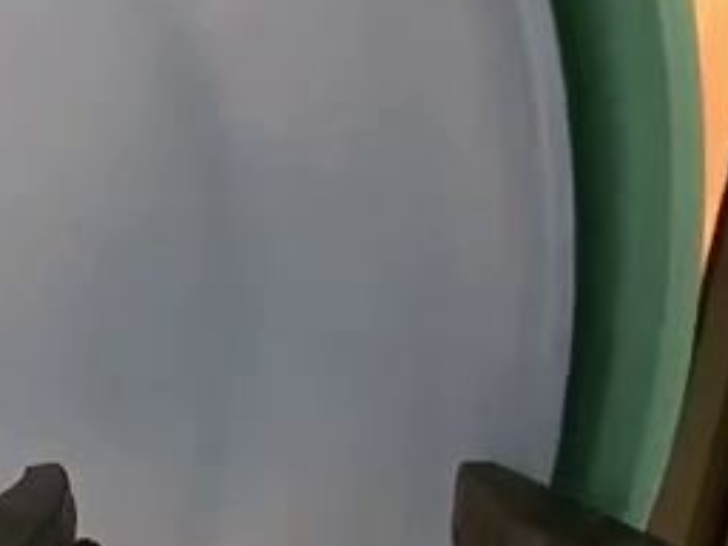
Give me the depth of point (x=467, y=430). (Unit: cm) Round it. Write numbers in words.
twelve centimetres
Give me the depth of point (x=345, y=166). (Unit: cm) Round it. Write numbers in words.
twelve centimetres
Give me the depth of point (x=214, y=132). (Unit: cm) Round it. Write numbers in words.
twelve centimetres
Give me the depth of point (x=484, y=234). (Unit: cm) Round it. Write numbers in words.
eleven centimetres
Give me the depth of point (x=555, y=183). (Unit: cm) Round it. Write numbers in words.
eleven centimetres
Give me the depth of point (x=240, y=319). (Unit: cm) Round it. Write numbers in words.
twelve centimetres
depth of point (x=598, y=362)
(Unit: cm) Round it. Write numbers in words.
eleven centimetres
